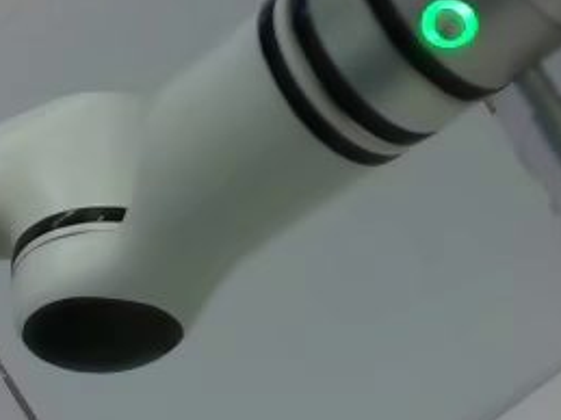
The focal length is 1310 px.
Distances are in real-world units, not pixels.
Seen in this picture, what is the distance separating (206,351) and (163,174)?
48.3cm

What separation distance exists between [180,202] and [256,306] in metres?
0.493

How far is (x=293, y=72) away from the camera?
0.384 meters

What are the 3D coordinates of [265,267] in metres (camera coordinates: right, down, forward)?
(-0.010, 0.040, 0.905)

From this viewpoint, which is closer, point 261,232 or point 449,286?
point 261,232

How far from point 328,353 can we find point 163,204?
0.507 meters

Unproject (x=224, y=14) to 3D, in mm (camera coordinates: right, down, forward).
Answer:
(-40, -138, 924)

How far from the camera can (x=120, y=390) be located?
2.834ft

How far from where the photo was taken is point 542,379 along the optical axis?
3.093 ft

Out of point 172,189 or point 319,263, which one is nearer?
point 172,189

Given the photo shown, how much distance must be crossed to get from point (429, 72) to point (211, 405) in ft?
1.788

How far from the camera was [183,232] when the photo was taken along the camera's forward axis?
415 mm

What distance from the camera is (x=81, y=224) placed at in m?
0.427

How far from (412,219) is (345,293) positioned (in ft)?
0.245

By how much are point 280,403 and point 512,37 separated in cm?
56.4

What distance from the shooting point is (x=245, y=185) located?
40.4 cm

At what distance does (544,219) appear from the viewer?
96.8 centimetres

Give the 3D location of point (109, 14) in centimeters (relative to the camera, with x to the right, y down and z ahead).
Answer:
(-11.8, -13.5, 90.1)

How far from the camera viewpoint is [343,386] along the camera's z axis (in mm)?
904

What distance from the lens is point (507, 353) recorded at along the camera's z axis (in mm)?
941
